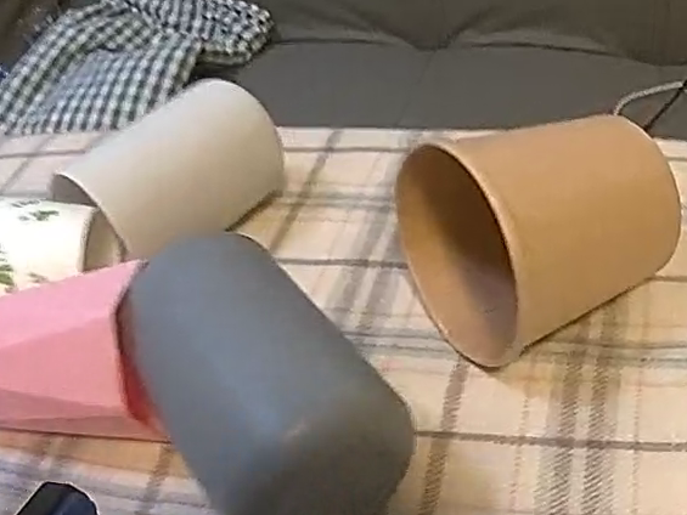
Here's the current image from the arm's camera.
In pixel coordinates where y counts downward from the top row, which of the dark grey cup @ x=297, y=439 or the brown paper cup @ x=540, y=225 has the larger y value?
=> the dark grey cup
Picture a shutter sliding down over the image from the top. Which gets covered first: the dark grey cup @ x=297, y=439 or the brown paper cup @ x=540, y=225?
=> the brown paper cup
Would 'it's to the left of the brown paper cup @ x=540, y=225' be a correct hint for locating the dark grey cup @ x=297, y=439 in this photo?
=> yes
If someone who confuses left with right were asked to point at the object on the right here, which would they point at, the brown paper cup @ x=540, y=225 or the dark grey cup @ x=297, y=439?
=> the dark grey cup
